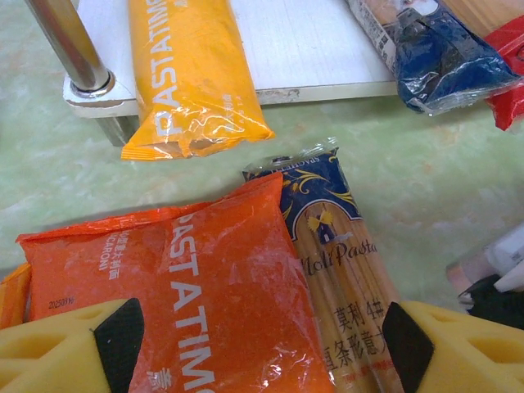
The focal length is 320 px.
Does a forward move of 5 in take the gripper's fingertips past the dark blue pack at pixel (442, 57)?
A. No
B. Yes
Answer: A. No
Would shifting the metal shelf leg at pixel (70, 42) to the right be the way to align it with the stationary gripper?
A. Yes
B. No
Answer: A. Yes
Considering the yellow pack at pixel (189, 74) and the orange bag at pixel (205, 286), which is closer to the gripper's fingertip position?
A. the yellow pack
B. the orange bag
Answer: B. the orange bag
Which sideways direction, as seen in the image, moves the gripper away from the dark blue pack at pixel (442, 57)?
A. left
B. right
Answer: A. left
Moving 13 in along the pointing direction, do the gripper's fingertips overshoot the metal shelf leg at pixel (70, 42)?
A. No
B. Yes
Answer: B. Yes
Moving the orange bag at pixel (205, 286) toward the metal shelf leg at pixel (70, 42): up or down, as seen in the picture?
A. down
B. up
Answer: B. up
